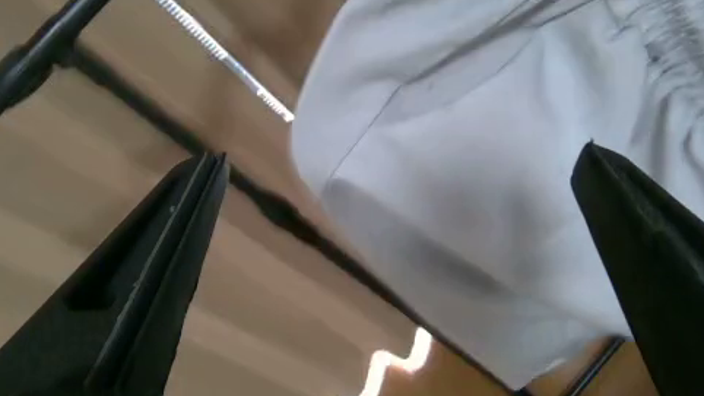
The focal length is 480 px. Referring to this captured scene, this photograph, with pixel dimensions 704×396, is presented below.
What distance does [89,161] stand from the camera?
655mm

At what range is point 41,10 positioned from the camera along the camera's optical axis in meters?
0.563

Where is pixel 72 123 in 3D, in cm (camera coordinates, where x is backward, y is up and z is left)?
(-63.2, 9.9, 37.0)

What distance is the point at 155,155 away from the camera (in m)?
0.693

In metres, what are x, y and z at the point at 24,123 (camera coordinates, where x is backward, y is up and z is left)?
(-0.600, 0.094, 0.412)

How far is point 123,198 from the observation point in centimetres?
69.9

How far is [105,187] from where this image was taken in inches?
26.86

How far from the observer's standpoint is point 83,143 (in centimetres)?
64.4

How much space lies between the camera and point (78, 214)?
68.5 cm

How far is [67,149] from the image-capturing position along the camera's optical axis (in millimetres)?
637

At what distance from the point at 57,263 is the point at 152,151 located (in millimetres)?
218

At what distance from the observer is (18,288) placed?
69.5 centimetres

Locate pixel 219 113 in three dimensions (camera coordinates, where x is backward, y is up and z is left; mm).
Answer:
(-709, 127, 196)

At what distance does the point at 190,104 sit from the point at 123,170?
13.3cm
